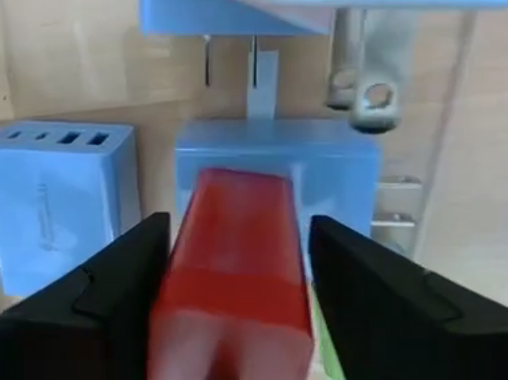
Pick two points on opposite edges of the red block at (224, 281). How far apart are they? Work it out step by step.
True span ~ 2.7 cm
Opposite edges: (164, 281), (305, 281)
Span in pixels = 305 - 164 = 141 px
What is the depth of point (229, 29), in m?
0.106
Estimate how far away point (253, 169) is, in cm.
12.1
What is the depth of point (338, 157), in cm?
11.8
